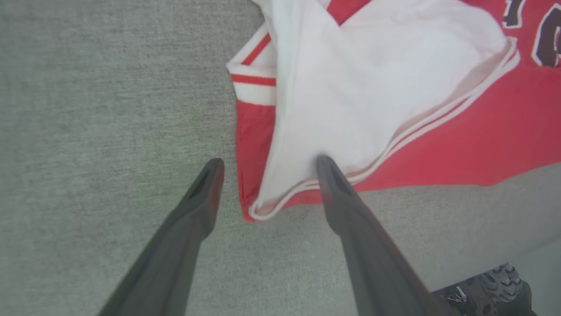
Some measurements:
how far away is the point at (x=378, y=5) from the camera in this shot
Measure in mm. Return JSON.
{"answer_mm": 111}
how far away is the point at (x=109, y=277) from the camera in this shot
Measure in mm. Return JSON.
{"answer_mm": 121}
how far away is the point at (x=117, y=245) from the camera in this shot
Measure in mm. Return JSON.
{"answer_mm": 118}
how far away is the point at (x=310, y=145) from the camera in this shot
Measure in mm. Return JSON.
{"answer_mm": 113}
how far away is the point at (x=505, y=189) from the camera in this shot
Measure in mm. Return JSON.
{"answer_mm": 175}
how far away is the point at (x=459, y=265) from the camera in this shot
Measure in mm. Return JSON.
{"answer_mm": 183}
